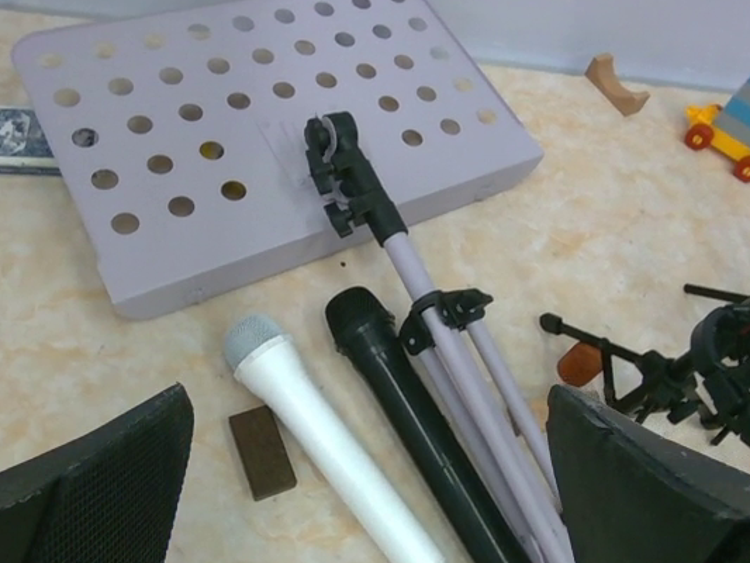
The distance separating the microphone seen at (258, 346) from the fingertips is 27.9 cm.
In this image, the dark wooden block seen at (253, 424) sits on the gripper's left.
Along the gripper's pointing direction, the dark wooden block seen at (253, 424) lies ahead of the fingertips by 13.7 cm.
